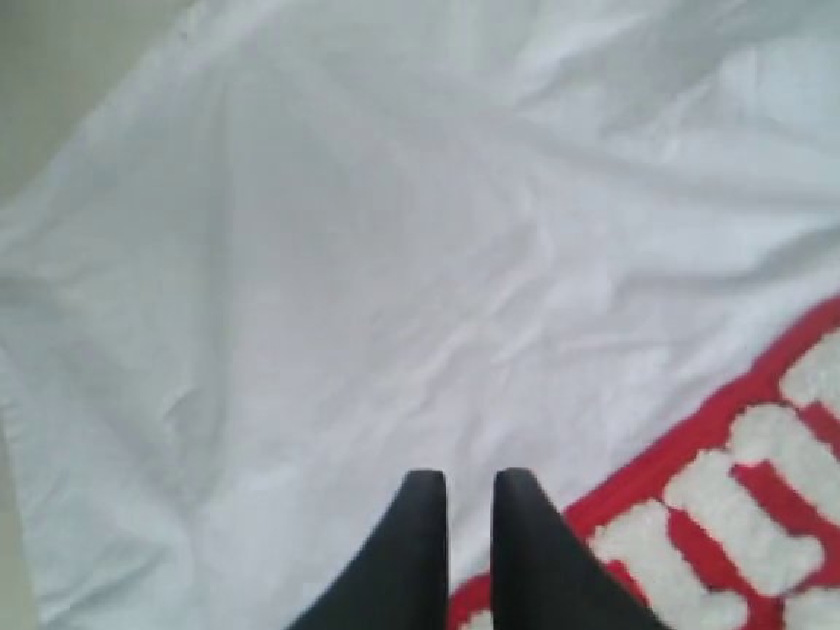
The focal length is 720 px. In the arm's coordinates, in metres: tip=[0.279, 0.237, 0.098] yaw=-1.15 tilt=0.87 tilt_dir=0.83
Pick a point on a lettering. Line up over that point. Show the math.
Lettering: at (789, 468)
Going straight down, the gripper lands at: (621, 575)
Error right in the picture ≈ 0.049 m
Error up in the picture ≈ 0.027 m
Picture right, in the arm's axes = (cos(yaw), sin(yaw)) = (cos(-1.15), sin(-1.15)) = (0.408, -0.913)
Picture up, in the arm's axes = (-sin(yaw), cos(yaw)) = (0.913, 0.408)
Move = error right × picture right + error up × picture up = 0.049 × (0.408, -0.913) + 0.027 × (0.913, 0.408) = (0.045, -0.034) m
Target = tip + move = (0.279, 0.237) + (0.045, -0.034) = (0.324, 0.203) m
Length of the move = √(0.045² + (-0.034)²) = 0.056 m
Lined up to begin with (within 0.02 m)? 0.056 ≥ 0.02, so no
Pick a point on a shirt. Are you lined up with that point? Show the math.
Shirt: at (365, 219)
Going straight down, the gripper lands at: (621, 575)
Error right in the picture ≈ -0.101 m
Error up in the picture ≈ 0.149 m
Picture right, in the arm's axes = (cos(yaw), sin(yaw)) = (cos(-1.15), sin(-1.15)) = (0.408, -0.913)
Picture up, in the arm's axes = (-sin(yaw), cos(yaw)) = (0.913, 0.408)
Move = error right × picture right + error up × picture up = -0.101 × (0.408, -0.913) + 0.149 × (0.913, 0.408) = (0.095, 0.153) m
Target = tip + move = (0.279, 0.237) + (0.095, 0.153) = (0.374, 0.390) m
Length of the move = √(0.095² + 0.153²) = 0.180 m
Lined up (within 0.02 m)? 0.180 ≥ 0.02, so no
